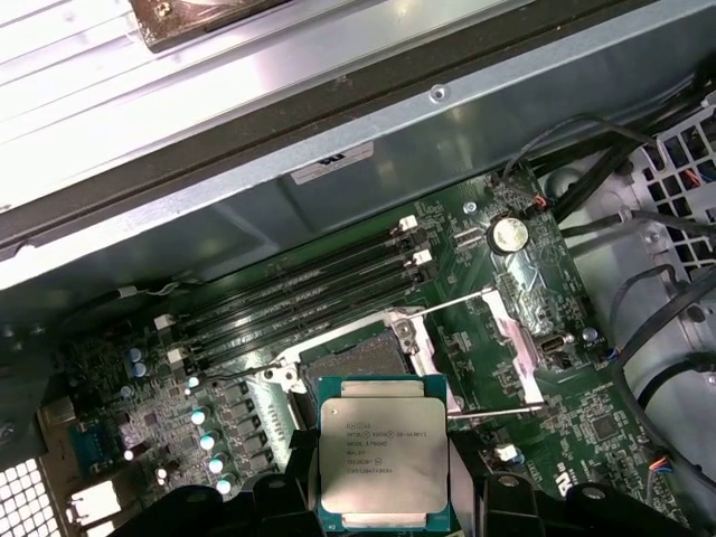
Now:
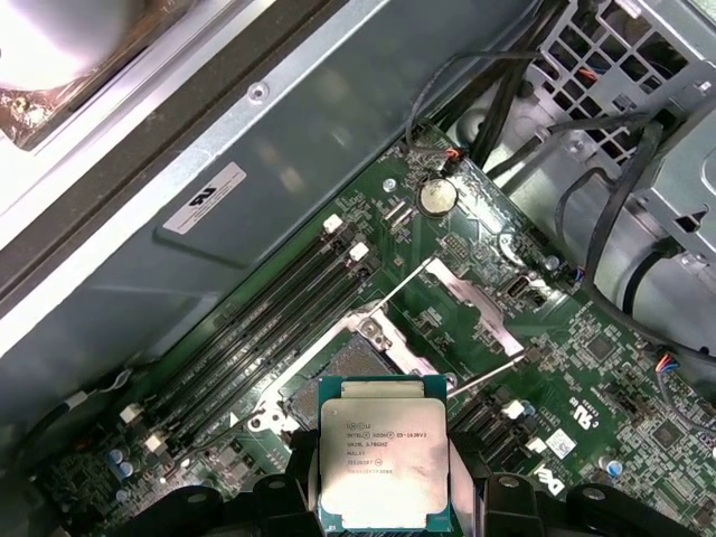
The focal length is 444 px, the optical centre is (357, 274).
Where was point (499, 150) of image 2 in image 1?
[579, 214]
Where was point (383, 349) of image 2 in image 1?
[408, 352]
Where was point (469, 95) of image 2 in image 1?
[571, 154]
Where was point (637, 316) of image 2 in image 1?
[649, 412]
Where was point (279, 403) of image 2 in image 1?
[296, 364]
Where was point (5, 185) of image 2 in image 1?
[122, 75]
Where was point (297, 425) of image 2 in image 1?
[305, 390]
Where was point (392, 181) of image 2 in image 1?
[473, 205]
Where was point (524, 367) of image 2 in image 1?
[528, 418]
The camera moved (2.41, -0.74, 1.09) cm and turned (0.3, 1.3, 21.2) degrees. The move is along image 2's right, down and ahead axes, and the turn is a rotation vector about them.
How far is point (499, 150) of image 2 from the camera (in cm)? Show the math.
Match in image 1: (579, 214)
Lens distortion: small
With the camera's turn undone = (579, 214) rotated by (-0.3, -1.3, -21.2) degrees = (531, 143)
Shift in x = 531 − 499 = 32 px
Pixels from centre = 531 − 357 = 174 px
Depth = (focal length × move right − pixels from centre × move ahead) / shift = (444 × 2.41 − 174 × 1.09) / 32 = (1070.04 − 189.66) / 32 = 880.38 / 32 = 27.5 cm
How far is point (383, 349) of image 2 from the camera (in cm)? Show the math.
Match in image 1: (408, 352)
Lens distortion: small
With the camera's turn undone = (408, 352) rotated by (-0.3, -1.3, -21.2) degrees = (423, 332)
Shift in x = 423 − 383 = 40 px
Pixels from centre = 423 − 357 = 66 px
Depth = (focal length × move right − pixels from centre × move ahead) / shift = (444 × 2.41 − 66 × 1.09) / 40 = (1070.04 − 71.94) / 40 = 998.1 / 40 = 25.0 cm
